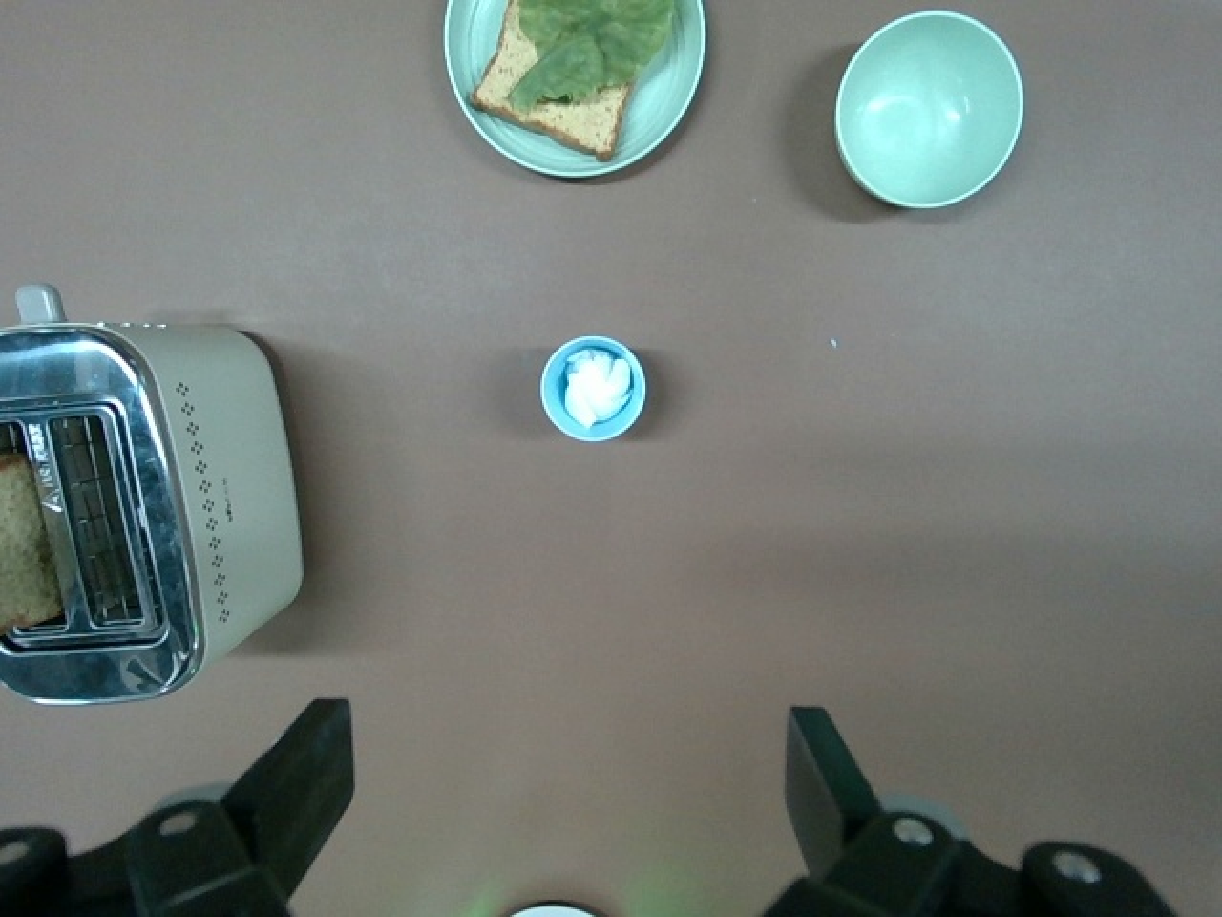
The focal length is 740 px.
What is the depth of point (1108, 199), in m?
0.595
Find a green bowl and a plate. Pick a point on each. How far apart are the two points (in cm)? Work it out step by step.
Green bowl: pixel (930, 90), depth ≈ 57.2 cm
Plate: pixel (663, 94), depth ≈ 57.9 cm
Gap across the image ≈ 20.8 cm
Depth gap = 57.9 - 57.2 = 0.7 cm
Distance = √(gap across the image² + depth gap²) = √(20.8² + 0.7²) = 20.8 cm
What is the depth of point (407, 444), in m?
0.644
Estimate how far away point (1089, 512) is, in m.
0.639
